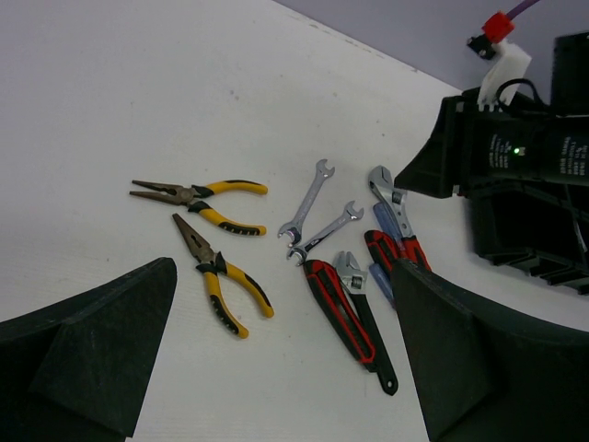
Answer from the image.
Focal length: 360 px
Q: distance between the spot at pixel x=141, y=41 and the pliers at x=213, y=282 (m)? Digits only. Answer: 0.345
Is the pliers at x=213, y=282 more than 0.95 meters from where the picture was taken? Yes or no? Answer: no
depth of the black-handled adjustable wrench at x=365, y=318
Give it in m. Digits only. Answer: 0.468
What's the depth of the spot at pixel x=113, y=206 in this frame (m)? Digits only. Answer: 0.394
